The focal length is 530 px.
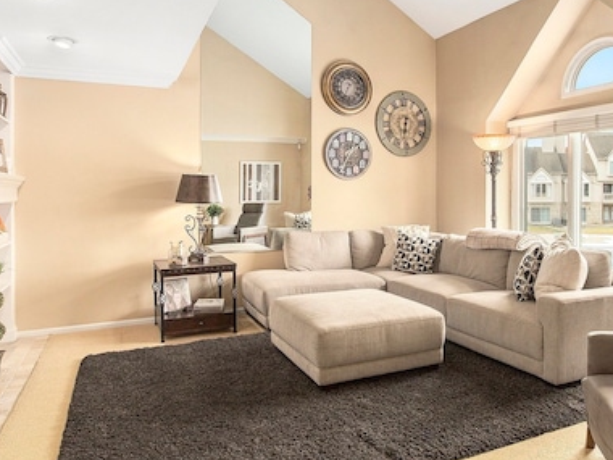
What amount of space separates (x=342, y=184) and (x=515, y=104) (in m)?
1.91

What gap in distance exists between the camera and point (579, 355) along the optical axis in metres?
3.05

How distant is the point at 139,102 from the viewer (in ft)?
16.0

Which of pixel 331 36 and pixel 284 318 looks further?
pixel 331 36

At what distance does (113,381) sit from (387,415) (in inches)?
68.9

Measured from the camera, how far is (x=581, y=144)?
4.44 m

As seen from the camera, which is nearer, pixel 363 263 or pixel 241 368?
pixel 241 368

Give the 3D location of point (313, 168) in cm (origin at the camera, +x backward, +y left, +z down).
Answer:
(-531, -9, -62)

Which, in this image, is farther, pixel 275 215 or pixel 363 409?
pixel 275 215

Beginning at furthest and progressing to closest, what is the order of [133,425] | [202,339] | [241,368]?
[202,339] → [241,368] → [133,425]

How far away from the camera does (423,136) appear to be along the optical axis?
19.0 feet

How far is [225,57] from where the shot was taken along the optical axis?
17.3 ft

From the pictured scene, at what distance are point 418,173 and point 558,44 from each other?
1953mm

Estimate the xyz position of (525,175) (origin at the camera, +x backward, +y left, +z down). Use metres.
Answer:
(-5.07, -2.20, -0.55)

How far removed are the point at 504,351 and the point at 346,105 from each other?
3.03 metres

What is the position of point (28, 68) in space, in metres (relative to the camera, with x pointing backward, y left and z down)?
(-4.49, 2.25, -1.33)

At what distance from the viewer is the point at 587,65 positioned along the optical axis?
4330 mm

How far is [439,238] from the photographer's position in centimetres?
493

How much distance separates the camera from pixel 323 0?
5246mm

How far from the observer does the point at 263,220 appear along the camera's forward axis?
5383 mm

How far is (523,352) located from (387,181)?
2839mm

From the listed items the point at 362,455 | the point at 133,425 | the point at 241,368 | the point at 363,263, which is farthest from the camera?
the point at 363,263

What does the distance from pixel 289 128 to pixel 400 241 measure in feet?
5.43
